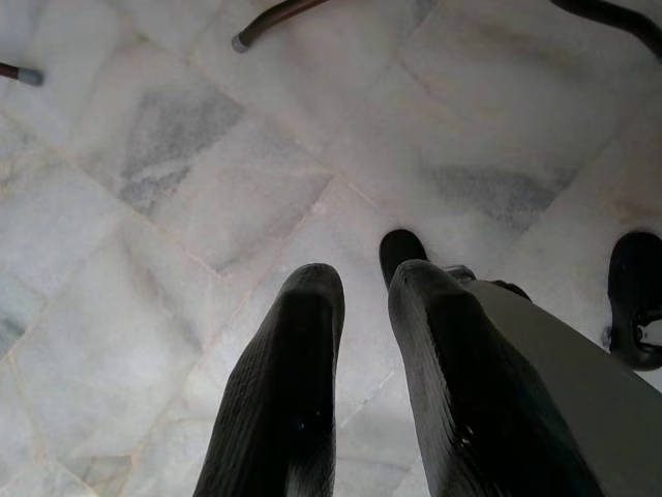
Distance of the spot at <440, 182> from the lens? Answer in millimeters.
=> 646 mm.
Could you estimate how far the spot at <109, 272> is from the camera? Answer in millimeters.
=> 729 mm.
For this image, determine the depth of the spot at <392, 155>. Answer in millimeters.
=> 653 mm.
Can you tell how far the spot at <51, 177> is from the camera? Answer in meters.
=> 0.739 m.
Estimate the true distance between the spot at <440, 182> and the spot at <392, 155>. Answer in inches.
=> 3.3 in.
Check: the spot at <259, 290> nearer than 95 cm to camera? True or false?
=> True.
